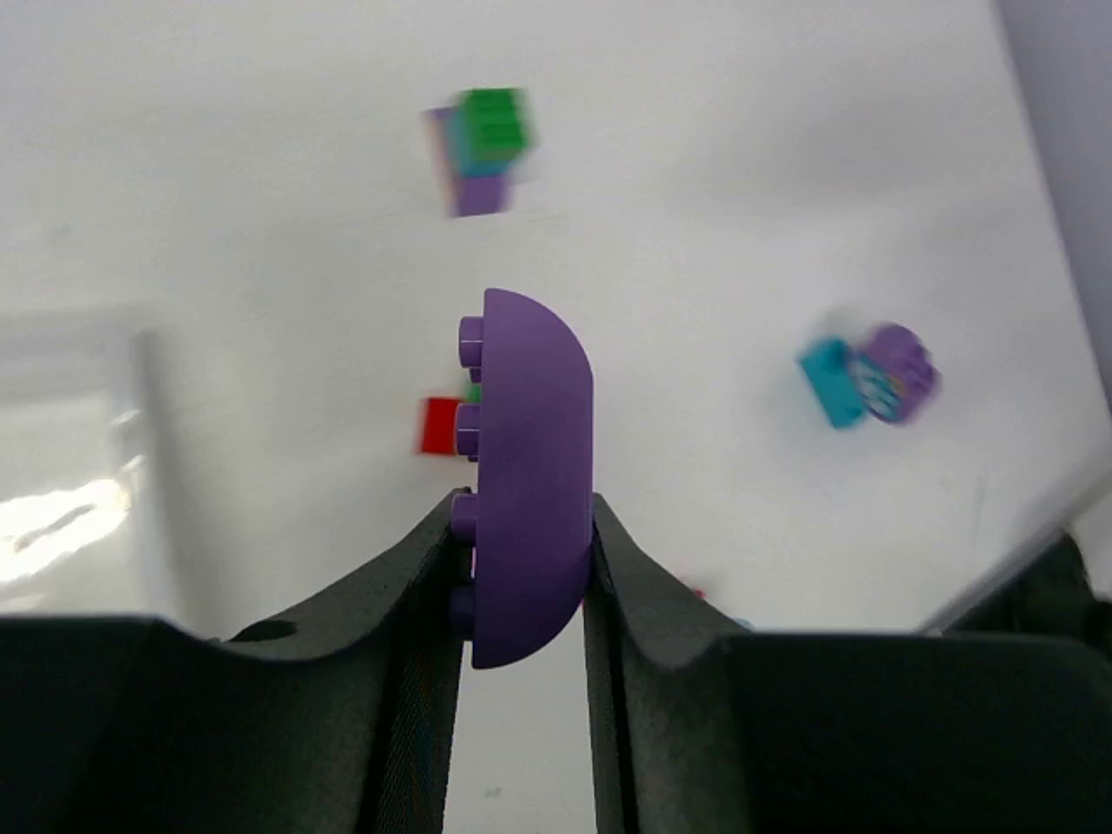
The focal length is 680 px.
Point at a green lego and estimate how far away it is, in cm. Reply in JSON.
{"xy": [492, 112], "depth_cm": 35.0}
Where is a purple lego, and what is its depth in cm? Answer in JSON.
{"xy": [527, 525], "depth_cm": 11.3}
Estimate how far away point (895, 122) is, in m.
0.583
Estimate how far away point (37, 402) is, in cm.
30.4
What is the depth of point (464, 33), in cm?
41.4
